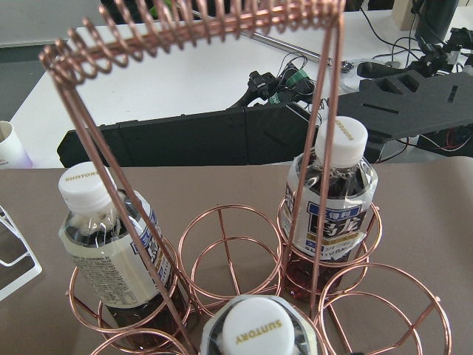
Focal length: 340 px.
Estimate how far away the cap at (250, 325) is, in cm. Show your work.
True size ~ 2.9 cm
Opposite edges: (223, 325), (292, 325)
Size in pixels = 292 - 223 = 69 px
Distance = focal length * true size / size in pixels = 340 * 2.9 / 69 = 14.3 cm
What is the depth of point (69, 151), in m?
0.518
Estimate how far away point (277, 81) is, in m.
0.640
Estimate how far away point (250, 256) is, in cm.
40.3
